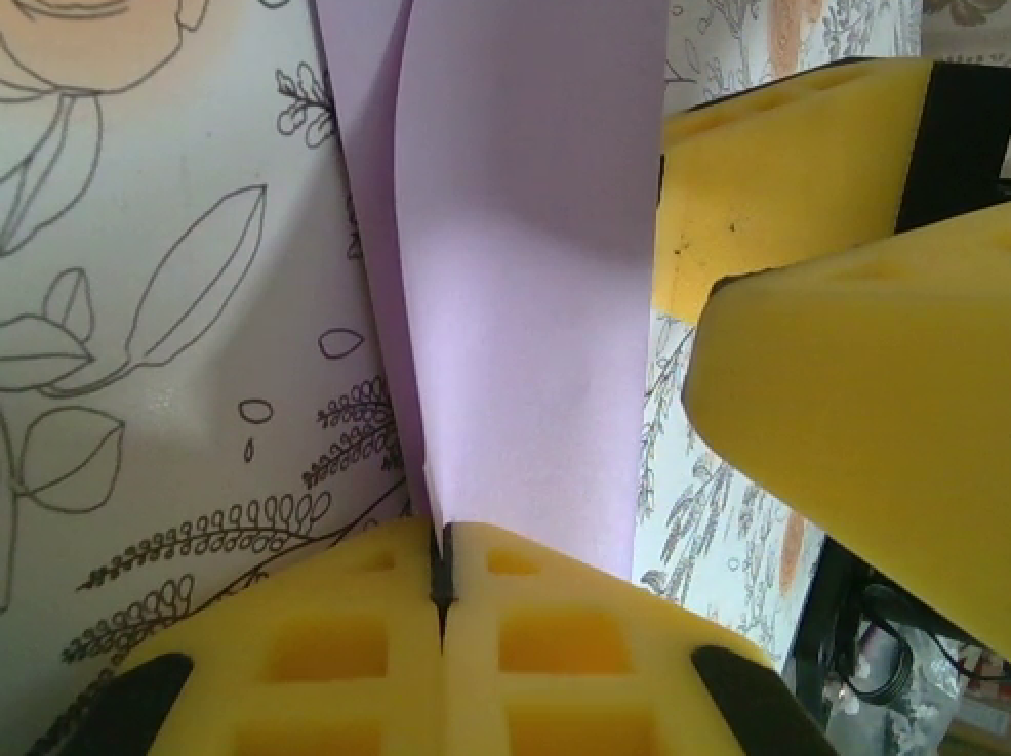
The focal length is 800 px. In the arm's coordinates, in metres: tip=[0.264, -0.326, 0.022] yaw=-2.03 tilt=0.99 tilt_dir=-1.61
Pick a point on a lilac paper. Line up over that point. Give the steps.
Lilac paper: at (519, 187)
Spot straight below the gripper: (386, 544)
Offset right in the picture ≈ 0.017 m
Offset up in the picture ≈ 0.043 m
Picture right, in the arm's axes = (cos(yaw), sin(yaw)) = (cos(-2.03), sin(-2.03)) = (-0.443, -0.896)
Picture up, in the arm's axes = (-sin(yaw), cos(yaw)) = (0.896, -0.443)
Move = offset right × picture right + offset up × picture up = 0.017 × (-0.443, -0.896) + 0.043 × (0.896, -0.443) = (0.031, -0.034) m
Goal = tip + move = (0.264, -0.326) + (0.031, -0.034) = (0.295, -0.360) m
Distance to move = √(0.031² + (-0.034)²) = 0.046 m
Lined up before the move (within 0.02 m)? 0.046 ≥ 0.02, so no
